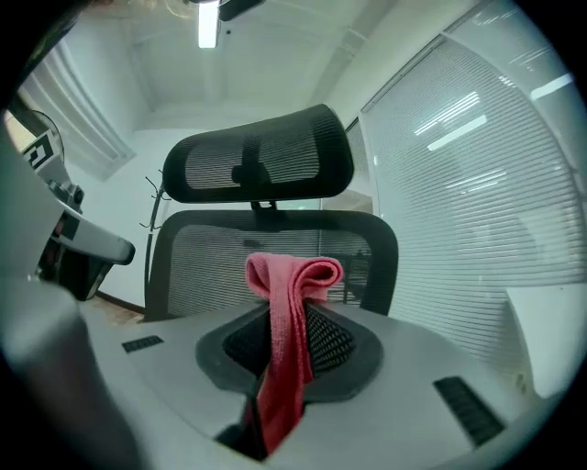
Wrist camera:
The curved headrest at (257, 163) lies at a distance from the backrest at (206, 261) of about 23 cm.
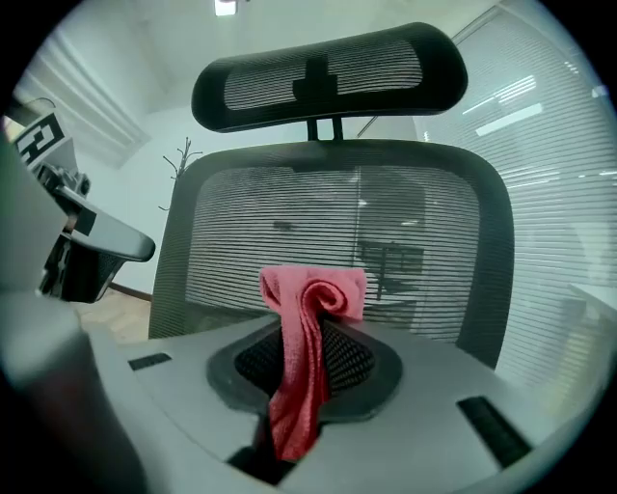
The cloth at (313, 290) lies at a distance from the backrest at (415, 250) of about 13 cm.
